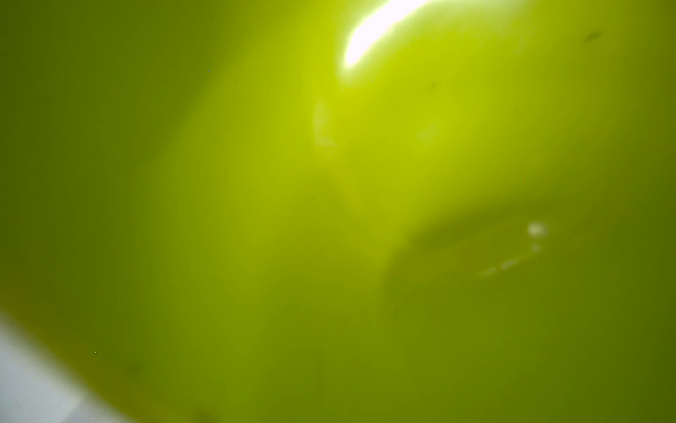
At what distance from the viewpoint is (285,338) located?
33 mm

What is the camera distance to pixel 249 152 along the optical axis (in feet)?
0.11

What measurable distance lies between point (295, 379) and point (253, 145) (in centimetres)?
3.1

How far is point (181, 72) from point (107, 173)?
13mm

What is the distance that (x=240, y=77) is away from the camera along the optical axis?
0.03 metres

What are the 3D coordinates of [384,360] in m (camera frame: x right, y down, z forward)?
(0.009, 0.026, 0.043)

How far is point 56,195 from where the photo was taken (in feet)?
0.05

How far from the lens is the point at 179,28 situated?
0.089ft

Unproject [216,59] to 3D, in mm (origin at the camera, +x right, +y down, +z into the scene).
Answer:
(-14, -16, 28)

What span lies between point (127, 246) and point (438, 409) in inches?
1.96

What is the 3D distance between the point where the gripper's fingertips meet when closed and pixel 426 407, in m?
0.06

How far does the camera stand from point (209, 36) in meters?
0.03

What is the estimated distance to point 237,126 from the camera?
0.109 ft

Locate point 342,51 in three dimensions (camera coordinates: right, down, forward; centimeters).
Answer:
(0.1, -2.5, 4.1)

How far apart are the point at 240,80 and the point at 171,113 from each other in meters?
0.01

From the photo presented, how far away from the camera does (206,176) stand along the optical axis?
0.094 feet

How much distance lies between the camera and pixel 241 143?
0.03 m

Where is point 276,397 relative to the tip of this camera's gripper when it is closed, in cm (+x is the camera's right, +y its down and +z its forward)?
(-0.6, -3.0, -6.6)
